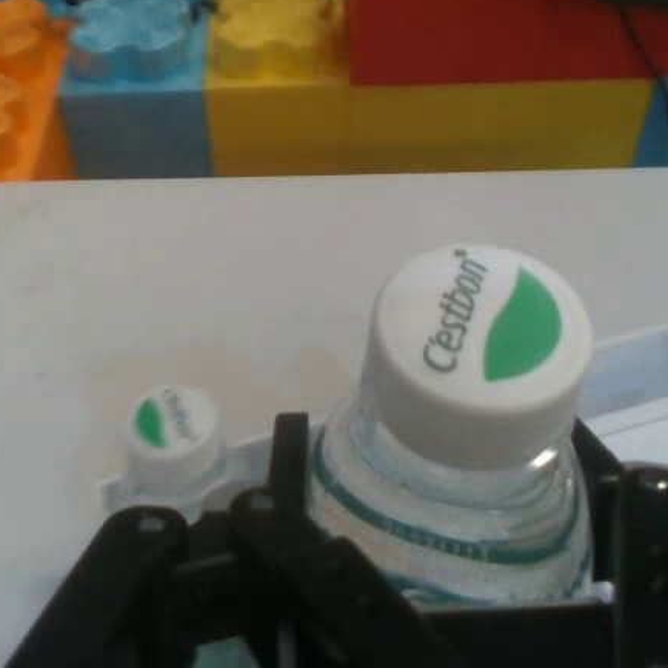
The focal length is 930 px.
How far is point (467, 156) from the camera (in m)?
0.969
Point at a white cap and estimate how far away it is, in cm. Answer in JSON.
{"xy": [482, 336], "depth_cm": 14.1}
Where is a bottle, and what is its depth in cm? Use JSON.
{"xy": [447, 468], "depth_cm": 14.5}
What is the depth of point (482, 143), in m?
0.957
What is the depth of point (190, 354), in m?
0.567
